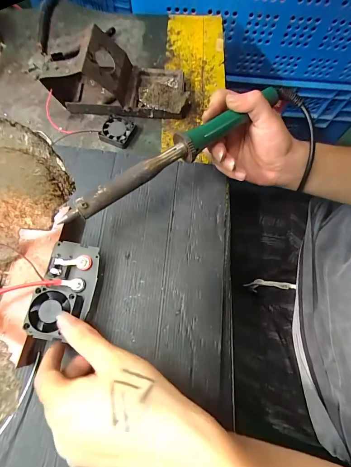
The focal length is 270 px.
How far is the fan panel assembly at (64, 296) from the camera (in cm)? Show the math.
Edges: (79, 244), (46, 341)
True size ≈ 10.3 cm
Apparent size = √((79 - 46)² + (341 - 244)²) = 102 px
Depth = focal length × true size / apparent size = 270 × 10.3 / 102 = 27.3 cm
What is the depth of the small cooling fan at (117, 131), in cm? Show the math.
Edges: (103, 125), (132, 138)
True size ≈ 4.4 cm
Apparent size = √((132 - 103)² + (138 - 125)²) = 32 px
Depth = focal length × true size / apparent size = 270 × 4.4 / 32 = 37.1 cm
